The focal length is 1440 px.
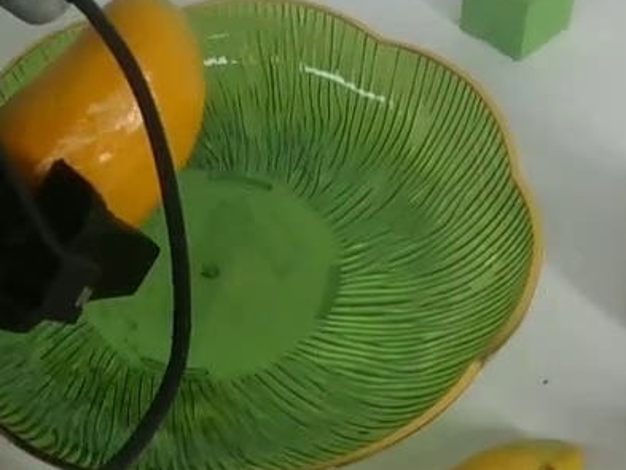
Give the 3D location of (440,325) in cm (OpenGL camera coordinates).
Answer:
(4.7, -3.4, -55.5)

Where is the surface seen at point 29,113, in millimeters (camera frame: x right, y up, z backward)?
(-101, 44, -510)

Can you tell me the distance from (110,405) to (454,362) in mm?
127

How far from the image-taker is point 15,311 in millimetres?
441

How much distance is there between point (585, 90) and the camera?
660 mm

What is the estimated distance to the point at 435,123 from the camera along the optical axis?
60.6 centimetres

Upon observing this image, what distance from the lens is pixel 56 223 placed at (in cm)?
44.8

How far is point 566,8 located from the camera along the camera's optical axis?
672 mm

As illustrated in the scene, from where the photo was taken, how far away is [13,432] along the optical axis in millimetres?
505

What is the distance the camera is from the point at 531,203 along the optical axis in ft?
1.834

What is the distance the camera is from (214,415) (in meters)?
0.542

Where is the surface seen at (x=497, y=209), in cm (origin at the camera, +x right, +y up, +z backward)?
(6.9, 1.0, -57.1)

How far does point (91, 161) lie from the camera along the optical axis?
1.677 ft
